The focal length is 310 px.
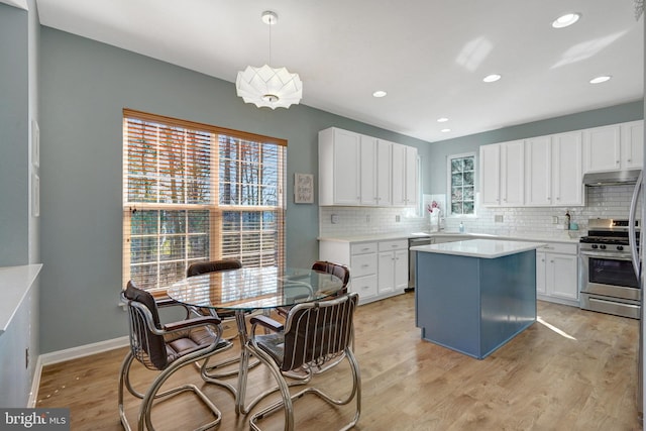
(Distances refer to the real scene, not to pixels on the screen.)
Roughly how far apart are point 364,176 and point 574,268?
10.0ft

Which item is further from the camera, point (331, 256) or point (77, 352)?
point (331, 256)

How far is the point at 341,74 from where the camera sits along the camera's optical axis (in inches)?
135

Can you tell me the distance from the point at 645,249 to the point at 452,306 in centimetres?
158

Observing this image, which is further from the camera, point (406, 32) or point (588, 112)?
point (588, 112)

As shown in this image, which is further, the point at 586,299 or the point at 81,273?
the point at 586,299

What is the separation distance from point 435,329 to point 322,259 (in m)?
1.84

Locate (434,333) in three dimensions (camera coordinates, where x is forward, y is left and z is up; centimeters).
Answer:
(306, -109, -115)

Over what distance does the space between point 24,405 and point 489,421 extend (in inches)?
103

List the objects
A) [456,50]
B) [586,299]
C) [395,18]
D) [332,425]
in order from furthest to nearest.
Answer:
1. [586,299]
2. [456,50]
3. [395,18]
4. [332,425]

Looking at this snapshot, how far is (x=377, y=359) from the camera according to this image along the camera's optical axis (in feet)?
8.89

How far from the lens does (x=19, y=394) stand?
151cm

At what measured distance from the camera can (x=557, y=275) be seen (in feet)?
14.1

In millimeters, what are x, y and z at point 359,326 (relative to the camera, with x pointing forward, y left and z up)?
(3492, -410, -1235)

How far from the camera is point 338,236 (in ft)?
15.4

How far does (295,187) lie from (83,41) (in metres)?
2.52

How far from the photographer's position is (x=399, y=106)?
4.43m

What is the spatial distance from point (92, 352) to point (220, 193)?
6.14 ft

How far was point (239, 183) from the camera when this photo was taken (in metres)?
3.71

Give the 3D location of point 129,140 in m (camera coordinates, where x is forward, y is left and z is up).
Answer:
(2.97, 1.83, 0.71)

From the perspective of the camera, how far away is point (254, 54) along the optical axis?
298 centimetres

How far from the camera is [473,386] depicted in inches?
90.3

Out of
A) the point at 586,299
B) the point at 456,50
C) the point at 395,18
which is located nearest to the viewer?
the point at 395,18
